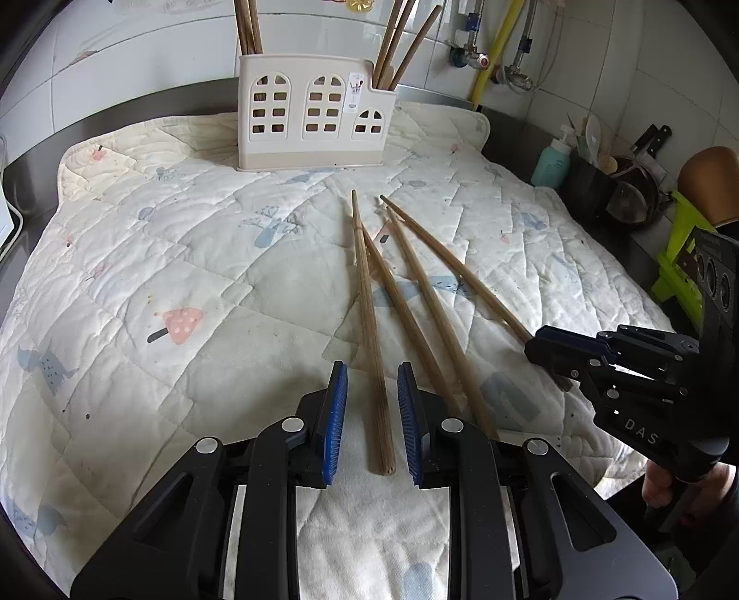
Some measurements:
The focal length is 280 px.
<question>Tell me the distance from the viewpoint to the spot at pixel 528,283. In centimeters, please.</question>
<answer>22.3 centimeters</answer>
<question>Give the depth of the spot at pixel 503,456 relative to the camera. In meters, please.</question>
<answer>0.065 meters</answer>
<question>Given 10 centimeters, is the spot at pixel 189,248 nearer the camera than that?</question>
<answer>no</answer>
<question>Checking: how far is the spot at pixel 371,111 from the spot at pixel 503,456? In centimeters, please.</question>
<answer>35.6 centimeters</answer>
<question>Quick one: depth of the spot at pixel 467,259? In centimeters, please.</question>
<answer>22.9 centimeters</answer>
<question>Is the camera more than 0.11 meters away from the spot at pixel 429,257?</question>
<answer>yes</answer>
